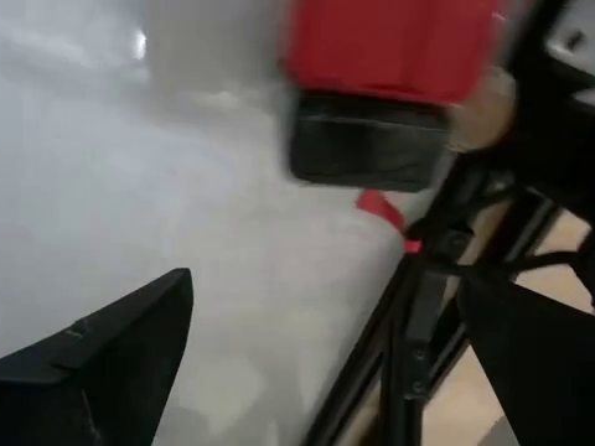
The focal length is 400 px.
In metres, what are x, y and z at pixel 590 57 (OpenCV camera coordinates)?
(0.141, -0.079, 0.192)

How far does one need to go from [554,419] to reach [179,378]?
29.5cm

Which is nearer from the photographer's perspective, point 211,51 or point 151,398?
point 151,398

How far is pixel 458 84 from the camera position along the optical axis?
0.14 metres

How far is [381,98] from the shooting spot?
0.457 feet

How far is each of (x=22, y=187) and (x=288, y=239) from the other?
0.510 feet

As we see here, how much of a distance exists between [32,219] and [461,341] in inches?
11.67

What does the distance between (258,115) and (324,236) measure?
0.296 feet

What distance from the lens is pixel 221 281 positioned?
275mm

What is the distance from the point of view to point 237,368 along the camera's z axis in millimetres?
322

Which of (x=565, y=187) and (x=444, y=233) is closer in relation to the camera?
(x=565, y=187)

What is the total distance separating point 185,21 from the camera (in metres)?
0.19

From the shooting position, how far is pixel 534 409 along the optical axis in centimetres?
7.9

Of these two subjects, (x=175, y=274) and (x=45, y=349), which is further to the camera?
(x=175, y=274)

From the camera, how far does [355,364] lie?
0.33 metres

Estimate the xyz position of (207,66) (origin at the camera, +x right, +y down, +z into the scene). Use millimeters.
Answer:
(-45, -79, 202)

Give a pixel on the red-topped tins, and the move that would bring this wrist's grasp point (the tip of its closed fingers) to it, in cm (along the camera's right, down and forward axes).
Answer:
[388, 43], offset (1.8, -7.4, 1.6)

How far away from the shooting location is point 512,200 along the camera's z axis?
25.7 cm
